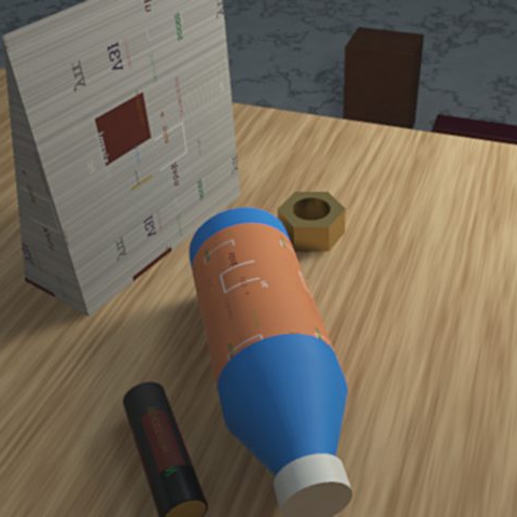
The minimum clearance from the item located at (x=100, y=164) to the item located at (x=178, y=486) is 7.9 cm.
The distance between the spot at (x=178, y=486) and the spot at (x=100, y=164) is 17.3 cm.
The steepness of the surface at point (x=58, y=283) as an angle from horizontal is 90°.
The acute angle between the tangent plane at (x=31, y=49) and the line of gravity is 0°.
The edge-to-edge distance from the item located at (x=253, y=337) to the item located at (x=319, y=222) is 2.4 cm.
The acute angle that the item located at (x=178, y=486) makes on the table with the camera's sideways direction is 68°.
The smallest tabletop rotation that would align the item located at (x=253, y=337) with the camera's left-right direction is 78°.
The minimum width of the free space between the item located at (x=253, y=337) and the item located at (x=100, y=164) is 4.0 cm.
